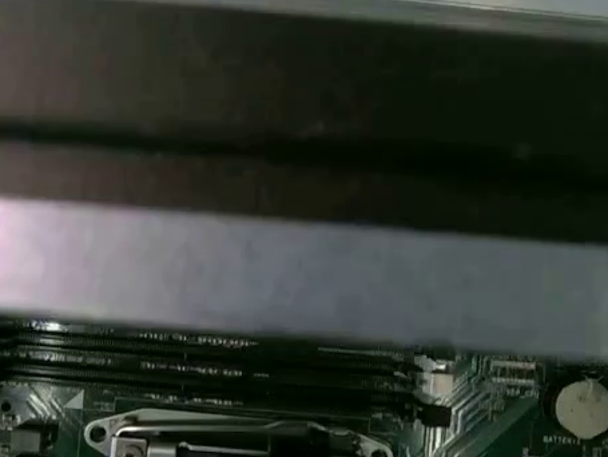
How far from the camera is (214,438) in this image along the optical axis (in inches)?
6.70

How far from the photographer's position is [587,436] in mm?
180

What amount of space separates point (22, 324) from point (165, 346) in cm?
4.8

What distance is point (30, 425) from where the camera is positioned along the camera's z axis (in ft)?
0.542

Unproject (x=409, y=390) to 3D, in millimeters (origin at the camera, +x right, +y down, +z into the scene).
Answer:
(35, 54, 176)

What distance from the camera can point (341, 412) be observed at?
0.579 feet

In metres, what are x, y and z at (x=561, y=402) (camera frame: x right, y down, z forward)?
(0.086, 0.059, 0.180)

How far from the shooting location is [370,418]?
17.8 centimetres

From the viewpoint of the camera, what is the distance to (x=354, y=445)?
17.5cm

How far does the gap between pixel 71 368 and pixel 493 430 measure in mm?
146

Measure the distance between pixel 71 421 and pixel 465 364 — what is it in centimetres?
13.6

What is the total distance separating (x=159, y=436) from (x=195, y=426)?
1.2 cm

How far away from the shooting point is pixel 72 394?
6.70 inches

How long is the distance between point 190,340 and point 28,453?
0.215 ft

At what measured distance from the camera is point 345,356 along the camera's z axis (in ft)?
0.579

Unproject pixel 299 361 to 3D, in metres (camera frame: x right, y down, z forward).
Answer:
(-0.001, 0.045, 0.176)

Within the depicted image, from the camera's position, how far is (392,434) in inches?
7.06
